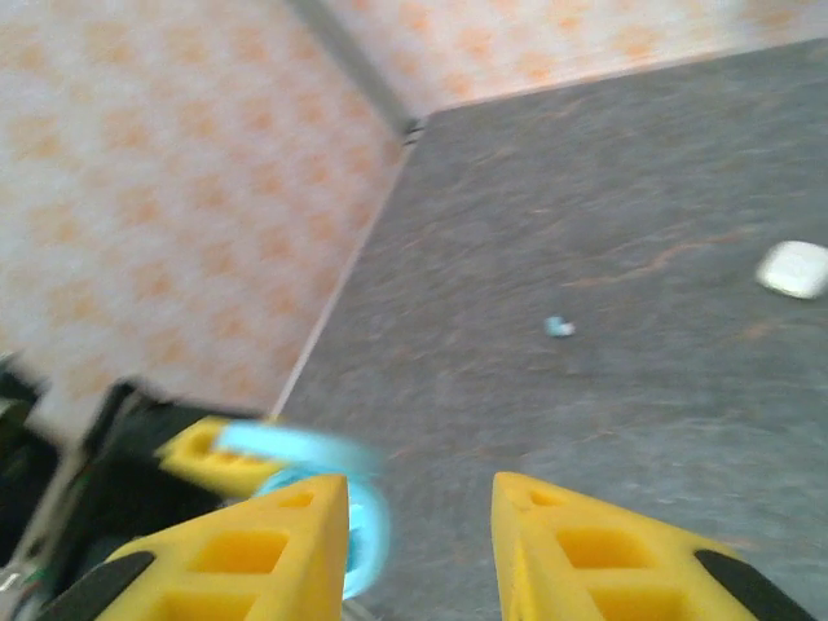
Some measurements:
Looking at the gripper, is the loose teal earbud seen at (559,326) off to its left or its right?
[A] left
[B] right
[B] right
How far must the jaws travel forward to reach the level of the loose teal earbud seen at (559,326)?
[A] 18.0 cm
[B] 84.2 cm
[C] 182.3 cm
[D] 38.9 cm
[D] 38.9 cm
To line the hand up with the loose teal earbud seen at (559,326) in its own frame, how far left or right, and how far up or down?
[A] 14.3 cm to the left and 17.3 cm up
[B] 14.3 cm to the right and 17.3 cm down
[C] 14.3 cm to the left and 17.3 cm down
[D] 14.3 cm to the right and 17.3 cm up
[B] 14.3 cm to the right and 17.3 cm down
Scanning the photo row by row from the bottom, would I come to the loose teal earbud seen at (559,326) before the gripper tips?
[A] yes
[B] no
[B] no
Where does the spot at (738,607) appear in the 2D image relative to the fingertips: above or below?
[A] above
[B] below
[B] below
